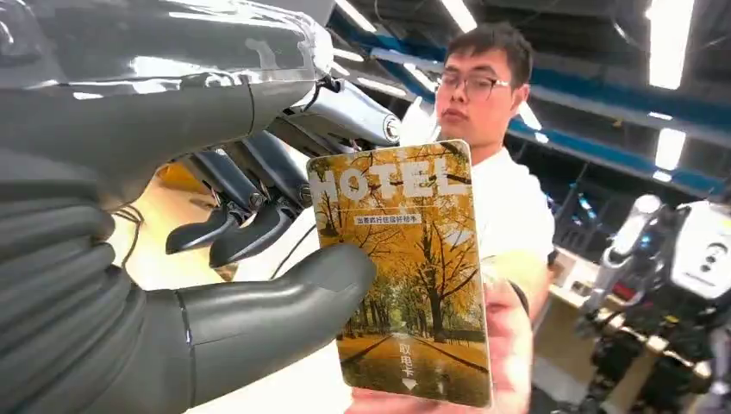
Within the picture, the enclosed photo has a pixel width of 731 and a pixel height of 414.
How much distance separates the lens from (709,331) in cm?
138.7

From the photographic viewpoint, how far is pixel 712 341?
1.38 m

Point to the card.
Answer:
(401, 272)

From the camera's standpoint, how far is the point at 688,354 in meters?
1.42

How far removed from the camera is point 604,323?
1612 mm

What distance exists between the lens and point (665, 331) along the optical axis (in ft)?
4.80

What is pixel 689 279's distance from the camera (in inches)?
52.63
